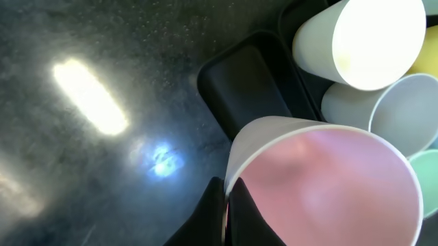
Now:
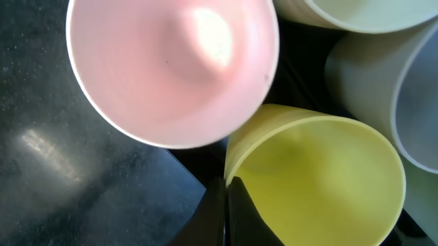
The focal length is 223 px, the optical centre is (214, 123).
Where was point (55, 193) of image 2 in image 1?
[112, 184]
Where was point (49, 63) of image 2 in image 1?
[136, 80]
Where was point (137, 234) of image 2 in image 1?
[172, 221]
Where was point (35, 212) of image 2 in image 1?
[89, 200]
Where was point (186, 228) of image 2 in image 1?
on the gripper
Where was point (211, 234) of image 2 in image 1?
on the gripper
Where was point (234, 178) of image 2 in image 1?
on the gripper
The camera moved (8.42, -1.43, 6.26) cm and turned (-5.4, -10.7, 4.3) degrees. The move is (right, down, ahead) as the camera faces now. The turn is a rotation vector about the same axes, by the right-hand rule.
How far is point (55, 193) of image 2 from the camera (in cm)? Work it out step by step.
Match in image 1: (112, 184)
Lens distortion: small
With the camera's turn undone = (112, 184) rotated by (5.4, 10.7, -4.3) degrees = (164, 164)
Disparity in x = 164 - 55 = 109 px
Pixels from centre = 164 - 214 = -50 px
Depth = (focal length × move right - pixels from centre × move ahead) / disparity = (223 × 8.42 - (-50) × 6.26) / 109 = (1877.66 - (-313)) / 109 = 2190.66 / 109 = 20.1 cm
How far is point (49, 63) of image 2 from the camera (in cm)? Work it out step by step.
Match in image 1: (136, 80)
Lens distortion: small
With the camera's turn undone = (136, 80) rotated by (5.4, 10.7, -4.3) degrees = (176, 65)
Disparity in x = 176 - 49 = 127 px
Pixels from centre = 176 - 214 = -38 px
Depth = (focal length × move right - pixels from centre × move ahead) / disparity = (223 × 8.42 - (-38) × 6.26) / 127 = (1877.66 - (-237.88)) / 127 = 2115.54 / 127 = 16.7 cm
